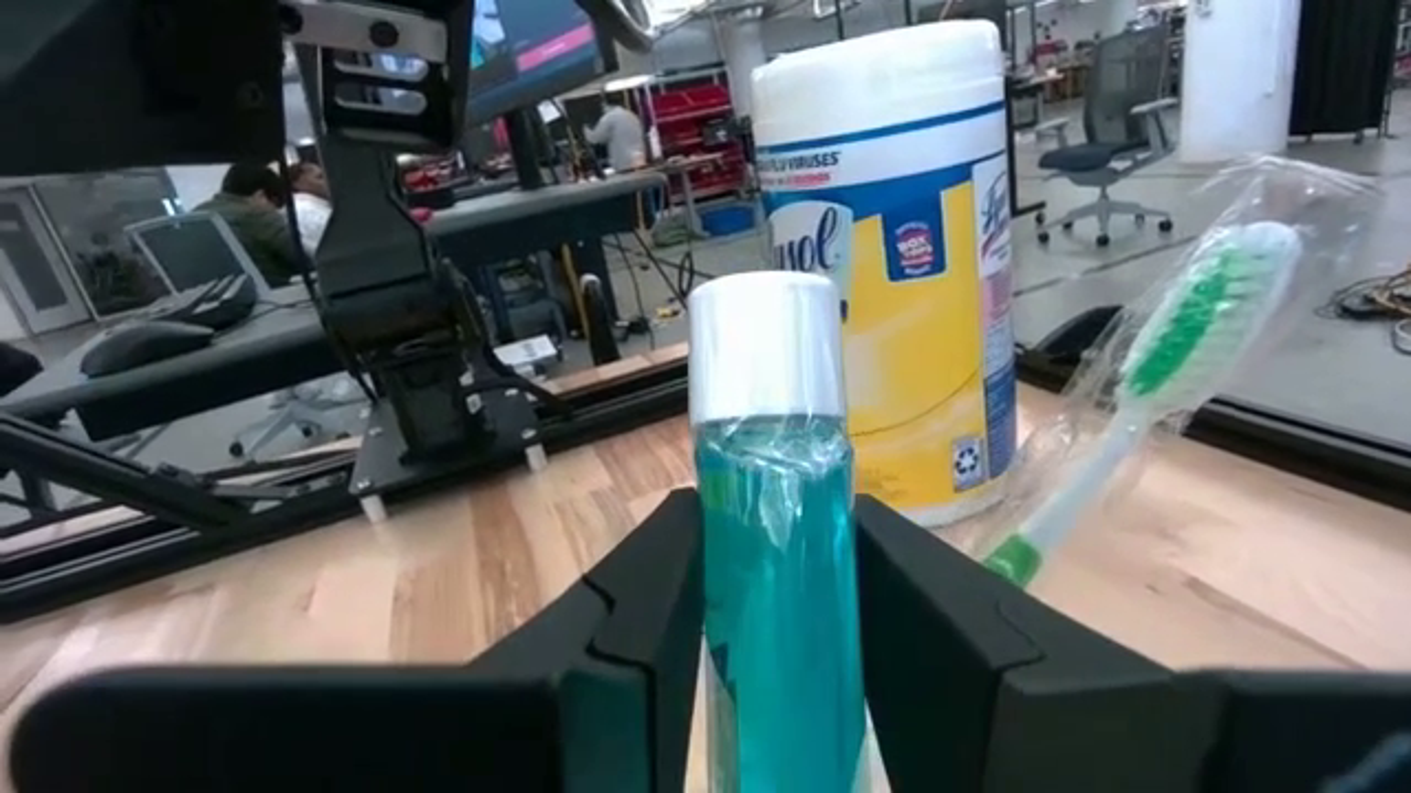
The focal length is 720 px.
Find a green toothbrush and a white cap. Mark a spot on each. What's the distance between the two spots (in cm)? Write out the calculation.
Green toothbrush: at (1218, 307), depth ≈ 9.6 cm
White cap: at (766, 316), depth ≈ 9.8 cm
Difference across the image ≈ 6.1 cm
Depth difference = 9.8 - 9.6 = 0.2 cm
Straight-line distance = √(difference across the image² + depth difference²) = √(6.1² + 0.2²) = 6.1 cm
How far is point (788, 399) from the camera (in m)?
0.10
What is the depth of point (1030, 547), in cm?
13.1
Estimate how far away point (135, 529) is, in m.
0.47
